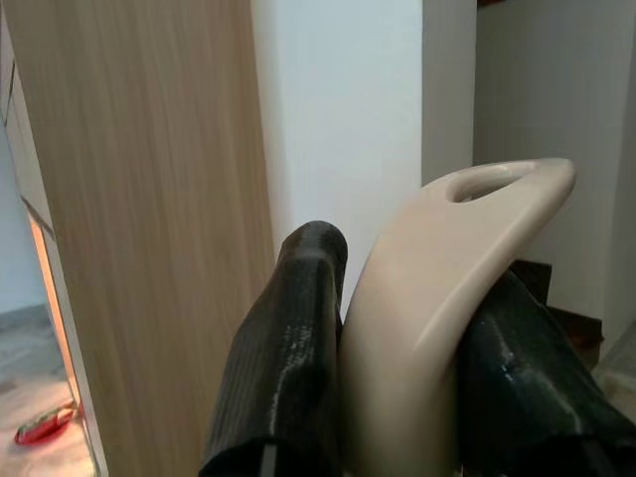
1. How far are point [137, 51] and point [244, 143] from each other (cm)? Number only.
26
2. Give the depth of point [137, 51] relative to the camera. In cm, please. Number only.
74
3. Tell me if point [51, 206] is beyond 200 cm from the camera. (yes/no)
No
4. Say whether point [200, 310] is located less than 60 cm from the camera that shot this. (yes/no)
No
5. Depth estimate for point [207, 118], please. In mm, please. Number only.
826
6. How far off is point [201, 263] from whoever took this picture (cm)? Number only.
86
